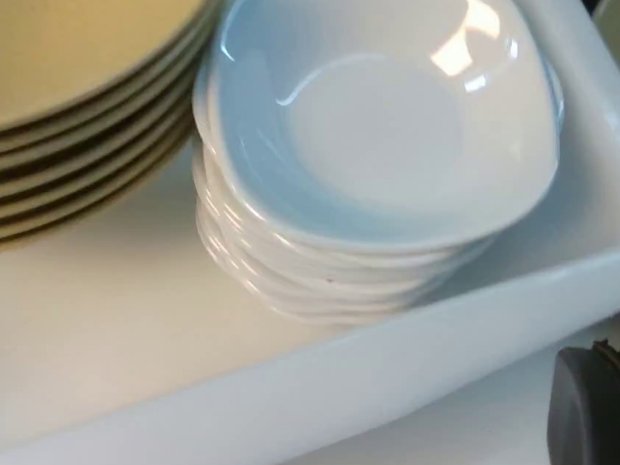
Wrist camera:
* **distance from camera to point (40,374) (millimetres):** 335
* **depth reading for point (441,256) (millimetres):** 220
* **deeper of point (308,106) and point (339,446):** point (339,446)
* **point (474,5) depth value (millimetres):** 260
* **depth at point (525,122) (millimetres):** 242
* **depth of point (520,317) (millimetres):** 217
* **Euclidean distance point (525,122) to point (40,374) (millimetres):** 254
